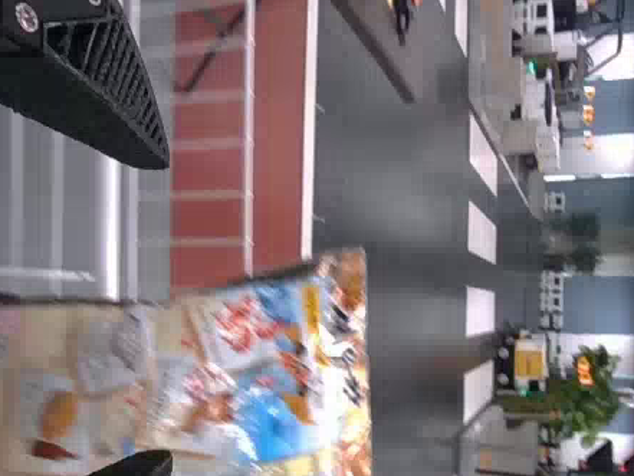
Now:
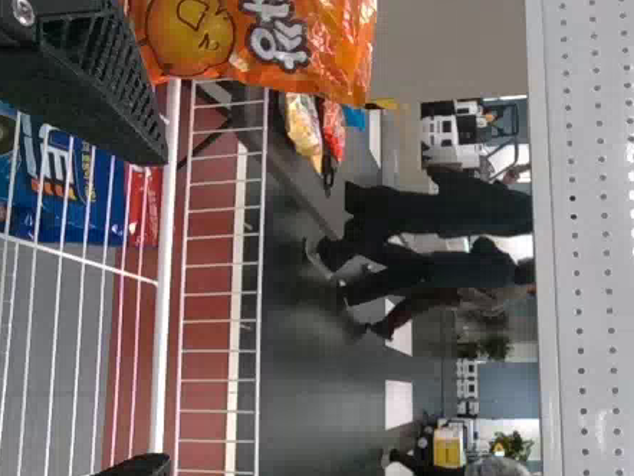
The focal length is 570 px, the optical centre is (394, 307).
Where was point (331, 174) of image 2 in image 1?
[405, 17]
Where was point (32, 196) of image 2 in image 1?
out of view
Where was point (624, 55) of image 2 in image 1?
out of view
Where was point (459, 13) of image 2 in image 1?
out of view
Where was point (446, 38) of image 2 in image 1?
out of view
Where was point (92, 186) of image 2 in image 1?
out of view
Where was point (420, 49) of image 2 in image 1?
out of view
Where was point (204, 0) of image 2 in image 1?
out of view
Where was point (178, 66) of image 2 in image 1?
out of view
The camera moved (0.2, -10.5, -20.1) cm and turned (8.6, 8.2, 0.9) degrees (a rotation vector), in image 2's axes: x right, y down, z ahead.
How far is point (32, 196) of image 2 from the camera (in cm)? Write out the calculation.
In image 1: out of view, so can't triangulate
Depth ≈ 46.3 cm
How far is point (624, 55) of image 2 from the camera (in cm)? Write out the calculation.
In image 1: out of view, so can't triangulate
Depth ≈ 48.2 cm
